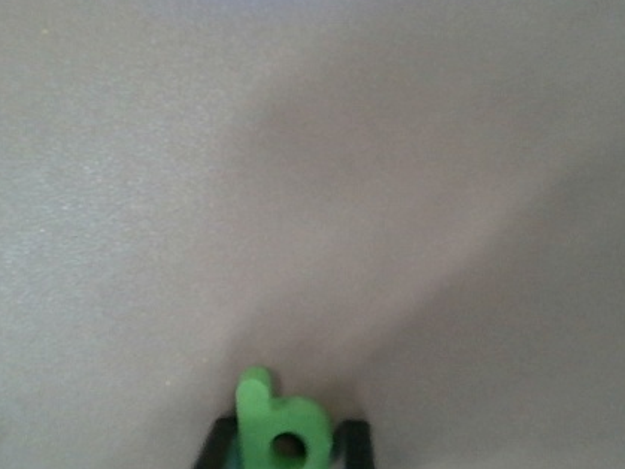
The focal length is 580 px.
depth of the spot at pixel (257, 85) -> 14.0 cm
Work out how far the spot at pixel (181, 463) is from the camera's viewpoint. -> 15.8 cm
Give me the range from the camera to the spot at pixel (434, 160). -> 14.0 cm
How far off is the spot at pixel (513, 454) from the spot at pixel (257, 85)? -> 11.7 cm
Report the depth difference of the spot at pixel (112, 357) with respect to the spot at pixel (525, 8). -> 2.0 cm
